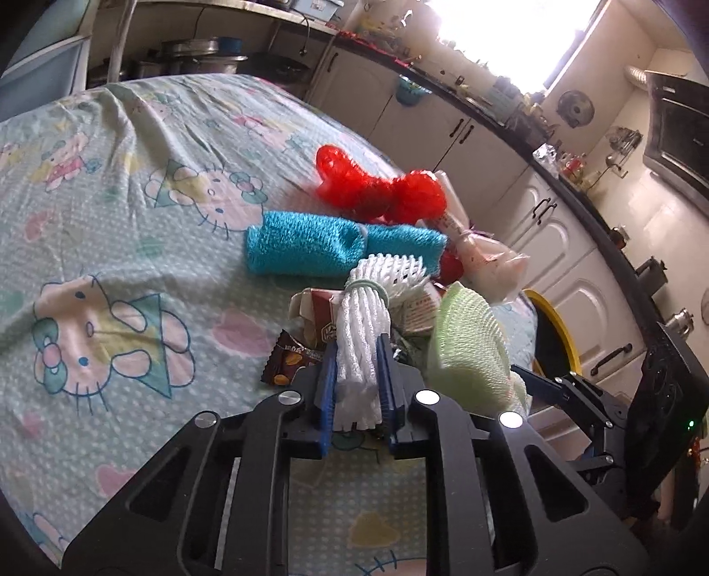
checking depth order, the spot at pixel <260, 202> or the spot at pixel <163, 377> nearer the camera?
spot at pixel <163, 377>
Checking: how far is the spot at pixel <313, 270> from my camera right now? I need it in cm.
18.6
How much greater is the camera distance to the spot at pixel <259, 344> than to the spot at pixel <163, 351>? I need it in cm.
3.2
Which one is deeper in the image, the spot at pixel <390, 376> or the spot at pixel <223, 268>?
spot at pixel <223, 268>
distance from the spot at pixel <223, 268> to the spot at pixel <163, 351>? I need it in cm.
7.2
